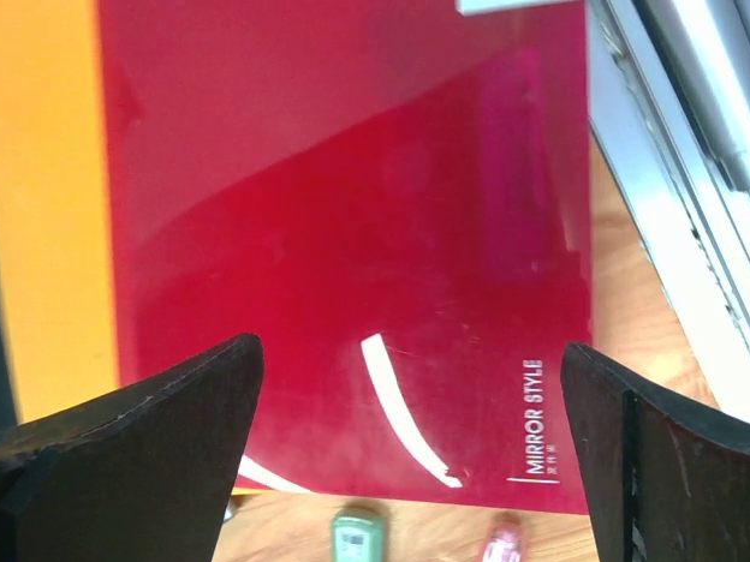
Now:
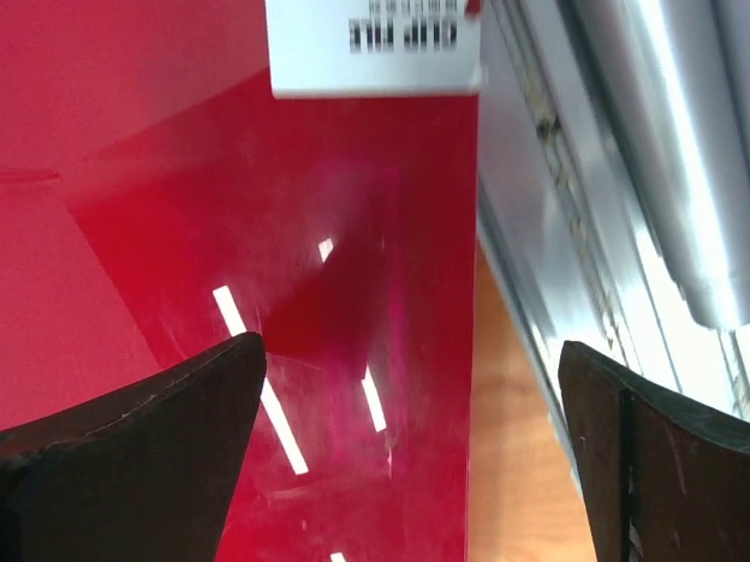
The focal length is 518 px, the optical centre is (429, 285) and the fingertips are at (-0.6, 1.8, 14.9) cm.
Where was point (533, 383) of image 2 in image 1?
[627, 218]
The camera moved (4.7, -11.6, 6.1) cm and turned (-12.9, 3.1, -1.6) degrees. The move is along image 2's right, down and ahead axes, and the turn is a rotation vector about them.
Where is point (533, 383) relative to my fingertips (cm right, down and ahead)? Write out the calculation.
In image 1: (627, 218)
Lens distortion: small
With the camera's turn undone = (627, 218) rotated by (12.9, -3.1, 1.6) degrees = (609, 102)
Shift in y = 102 - 383 = -281 px
Pixels from centre = 102 - 285 = -183 px
Depth = (focal length * move down - pixels from centre * move ahead) / shift = (518 * (-11.6) - (-183) * 6.1) / (-281) = (-6008.8 - (-1116.3)) / (-281) = -4892.5 / (-281) = 17.4 cm
Right of the camera = (x - centre x) * depth / focal length = (533 - 429) * 17.4 / 518 = 3.5 cm
Down from the camera = (y - centre y) * depth / focal length = (383 - 285) * 17.4 / 518 = 3.3 cm
Offset = (right, down, depth) - fingertips = (3.5, 3.3, 17.4) - (-0.6, 1.8, 14.9) = (4.1, 1.5, 2.5) cm
Between the fingers? no
